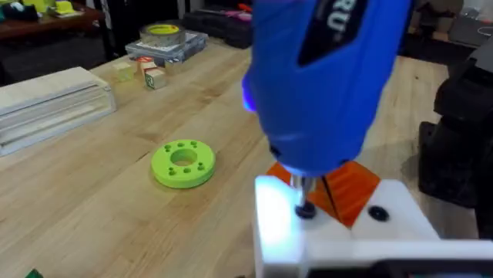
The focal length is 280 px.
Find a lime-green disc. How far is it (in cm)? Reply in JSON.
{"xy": [183, 159], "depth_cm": 41.6}
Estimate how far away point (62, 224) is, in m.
0.323
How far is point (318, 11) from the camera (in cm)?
8.9
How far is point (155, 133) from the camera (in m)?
0.469
